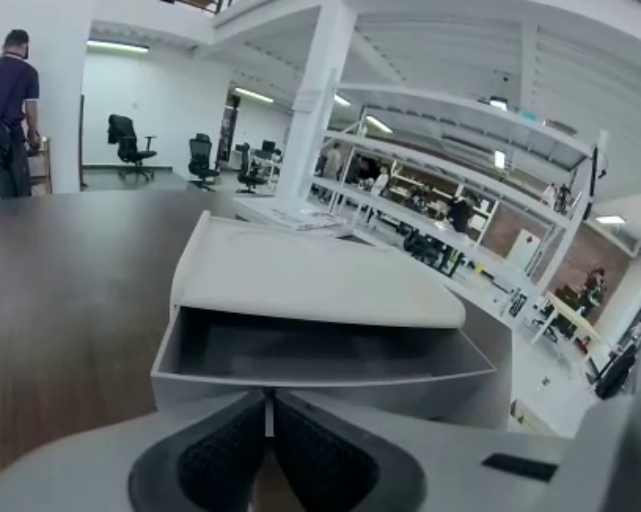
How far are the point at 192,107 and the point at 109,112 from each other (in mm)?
1617

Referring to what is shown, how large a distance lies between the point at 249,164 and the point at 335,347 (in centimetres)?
543.1

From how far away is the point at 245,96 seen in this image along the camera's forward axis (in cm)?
466.7

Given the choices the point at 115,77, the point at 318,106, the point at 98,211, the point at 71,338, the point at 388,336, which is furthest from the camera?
the point at 115,77

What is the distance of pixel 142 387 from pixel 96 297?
11.9 cm

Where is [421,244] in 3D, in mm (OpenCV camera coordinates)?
(1686, -206, 3970)

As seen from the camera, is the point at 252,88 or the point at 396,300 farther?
the point at 252,88

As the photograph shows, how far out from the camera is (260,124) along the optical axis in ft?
16.888

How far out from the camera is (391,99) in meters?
1.873

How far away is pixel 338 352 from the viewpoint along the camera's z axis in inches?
8.16

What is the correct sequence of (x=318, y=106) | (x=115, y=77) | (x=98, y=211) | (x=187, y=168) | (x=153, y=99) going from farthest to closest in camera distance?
(x=187, y=168) → (x=153, y=99) → (x=115, y=77) → (x=318, y=106) → (x=98, y=211)

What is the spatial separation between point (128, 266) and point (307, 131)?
7.322ft

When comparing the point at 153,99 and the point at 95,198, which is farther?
the point at 153,99

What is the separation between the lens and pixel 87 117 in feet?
7.937

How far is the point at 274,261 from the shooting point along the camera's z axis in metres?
0.189

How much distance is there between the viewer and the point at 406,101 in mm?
1795

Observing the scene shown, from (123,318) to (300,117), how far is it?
238.1 cm

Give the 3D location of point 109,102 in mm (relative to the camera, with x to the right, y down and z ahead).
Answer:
(-3336, -2742, 2636)

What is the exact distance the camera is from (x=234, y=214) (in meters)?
0.518

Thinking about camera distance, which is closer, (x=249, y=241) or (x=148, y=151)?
(x=249, y=241)

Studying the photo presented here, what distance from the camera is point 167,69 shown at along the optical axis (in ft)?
10.373

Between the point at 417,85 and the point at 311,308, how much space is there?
4447 millimetres

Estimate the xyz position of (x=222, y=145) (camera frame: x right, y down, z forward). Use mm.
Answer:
(-2103, -2562, 4819)
